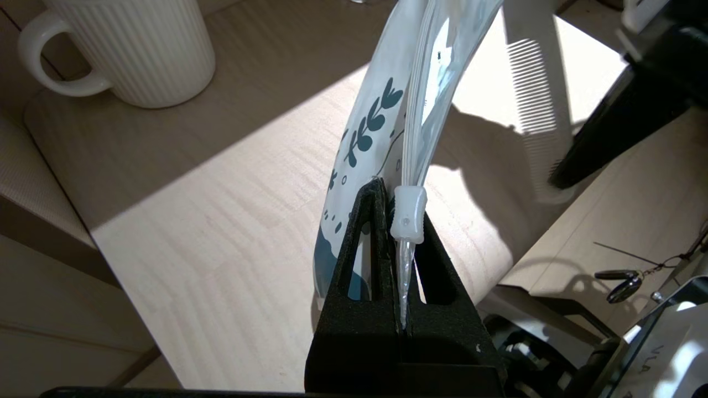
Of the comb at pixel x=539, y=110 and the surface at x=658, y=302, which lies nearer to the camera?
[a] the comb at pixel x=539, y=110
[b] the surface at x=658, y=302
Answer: a
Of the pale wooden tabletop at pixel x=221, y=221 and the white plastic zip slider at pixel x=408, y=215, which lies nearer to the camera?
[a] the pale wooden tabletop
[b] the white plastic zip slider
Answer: b
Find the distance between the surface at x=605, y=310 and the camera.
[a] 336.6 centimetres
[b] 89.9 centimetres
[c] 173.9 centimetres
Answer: b
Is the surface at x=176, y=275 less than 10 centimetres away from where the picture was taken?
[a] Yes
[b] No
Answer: b
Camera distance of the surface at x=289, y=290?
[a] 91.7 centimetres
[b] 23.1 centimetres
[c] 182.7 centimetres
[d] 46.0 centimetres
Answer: b
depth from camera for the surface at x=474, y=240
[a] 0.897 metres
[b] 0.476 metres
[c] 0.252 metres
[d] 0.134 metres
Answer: c
